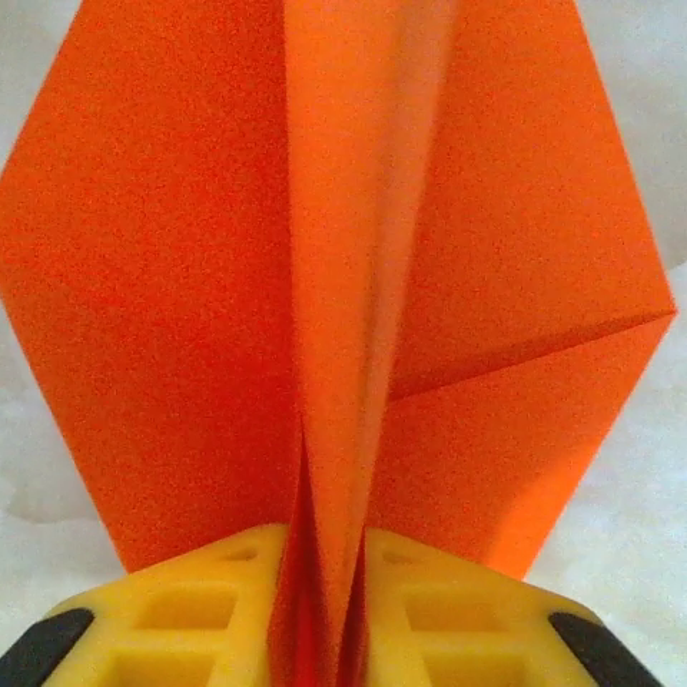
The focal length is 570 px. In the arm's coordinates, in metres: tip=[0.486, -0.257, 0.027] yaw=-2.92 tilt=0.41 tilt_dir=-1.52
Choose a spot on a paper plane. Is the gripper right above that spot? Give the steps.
Paper plane: pixel (183, 286)
Going straight down, the gripper lands at: (321, 553)
Gap right in the image ≈ -0.021 m
Gap up in the image ≈ 0.043 m
Image right, in the arm's axes = (cos(yaw), sin(yaw)) = (cos(-2.92), sin(-2.92)) = (-0.976, -0.220)
Image up, in the arm's axes = (-sin(yaw), cos(yaw)) = (0.220, -0.976)
Move = gap right · image right + gap up · image up = -0.021 · (-0.976, -0.220) + 0.043 · (0.220, -0.976) = (0.030, -0.037) m
Goal = tip + move = (0.486, -0.257) + (0.030, -0.037) = (0.516, -0.294) m
Length of the move = √(0.030² + (-0.037)²) = 0.048 m
Lined up (within 0.02 m)? 0.048 ≥ 0.02, so no
